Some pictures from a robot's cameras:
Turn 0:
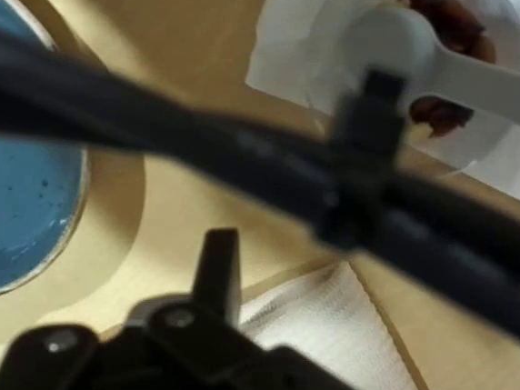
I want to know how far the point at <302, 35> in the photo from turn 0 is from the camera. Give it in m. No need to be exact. 0.33m
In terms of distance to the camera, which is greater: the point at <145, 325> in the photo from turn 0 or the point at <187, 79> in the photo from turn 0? The point at <187, 79> in the photo from turn 0
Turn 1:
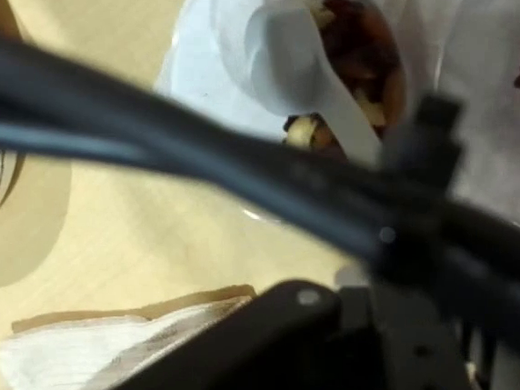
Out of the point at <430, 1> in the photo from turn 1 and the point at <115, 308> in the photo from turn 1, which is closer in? The point at <430, 1> in the photo from turn 1
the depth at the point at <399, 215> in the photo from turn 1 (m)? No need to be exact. 0.09m
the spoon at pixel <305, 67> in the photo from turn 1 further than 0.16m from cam Yes
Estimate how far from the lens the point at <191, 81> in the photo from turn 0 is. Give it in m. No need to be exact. 0.36m
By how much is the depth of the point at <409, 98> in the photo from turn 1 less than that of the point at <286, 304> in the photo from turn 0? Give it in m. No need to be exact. 0.09m
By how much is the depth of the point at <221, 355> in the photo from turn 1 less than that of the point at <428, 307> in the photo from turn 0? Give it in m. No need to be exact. 0.25m
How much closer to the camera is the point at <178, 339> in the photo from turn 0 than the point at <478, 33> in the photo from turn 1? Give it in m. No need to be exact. 0.13m
